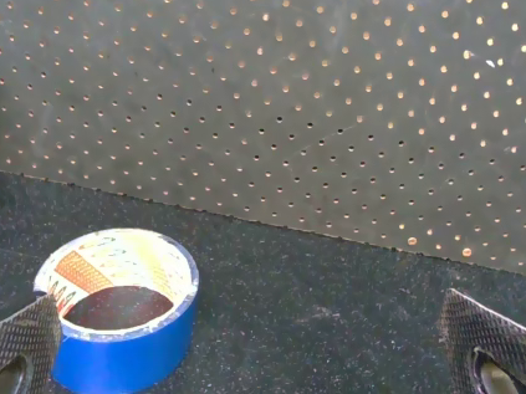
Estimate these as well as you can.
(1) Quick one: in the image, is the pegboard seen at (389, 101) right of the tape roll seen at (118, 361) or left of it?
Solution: Right.
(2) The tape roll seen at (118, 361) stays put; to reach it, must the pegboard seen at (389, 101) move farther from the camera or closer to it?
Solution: Closer.
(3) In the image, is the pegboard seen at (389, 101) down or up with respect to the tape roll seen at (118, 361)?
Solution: Up.
